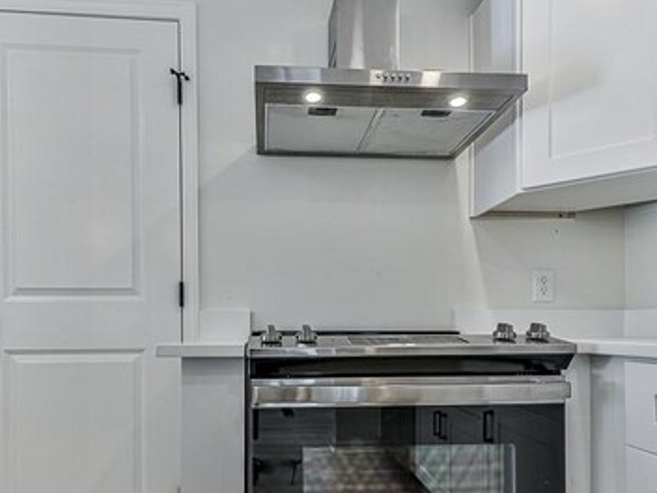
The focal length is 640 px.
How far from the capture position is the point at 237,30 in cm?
233

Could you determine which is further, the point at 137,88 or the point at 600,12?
the point at 137,88

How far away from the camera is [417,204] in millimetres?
2293

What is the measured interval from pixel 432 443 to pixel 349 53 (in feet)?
3.93

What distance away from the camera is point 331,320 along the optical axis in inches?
88.1

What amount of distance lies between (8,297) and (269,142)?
1027 millimetres

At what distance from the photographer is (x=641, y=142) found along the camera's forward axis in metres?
1.60

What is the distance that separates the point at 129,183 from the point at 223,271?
0.44m

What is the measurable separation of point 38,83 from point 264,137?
33.1 inches

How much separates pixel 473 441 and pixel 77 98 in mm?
1750

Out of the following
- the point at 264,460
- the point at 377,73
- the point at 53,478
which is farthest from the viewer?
the point at 53,478

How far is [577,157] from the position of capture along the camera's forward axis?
1.73m

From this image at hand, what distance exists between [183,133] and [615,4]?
141 centimetres

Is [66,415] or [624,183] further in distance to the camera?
[66,415]

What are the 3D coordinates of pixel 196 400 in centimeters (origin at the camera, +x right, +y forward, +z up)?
(-30, 145, -35)

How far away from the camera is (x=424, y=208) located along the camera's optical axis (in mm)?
2292

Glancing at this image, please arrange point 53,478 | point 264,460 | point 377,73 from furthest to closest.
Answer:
1. point 53,478
2. point 377,73
3. point 264,460

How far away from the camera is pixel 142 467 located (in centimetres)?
220

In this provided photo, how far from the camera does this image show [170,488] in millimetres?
2201

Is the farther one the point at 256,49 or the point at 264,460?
the point at 256,49

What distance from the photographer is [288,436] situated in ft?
4.56

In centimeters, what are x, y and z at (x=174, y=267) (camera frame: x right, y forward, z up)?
(-53, 225, -8)

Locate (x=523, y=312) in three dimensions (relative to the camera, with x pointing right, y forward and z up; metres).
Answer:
(0.70, 2.23, -0.24)
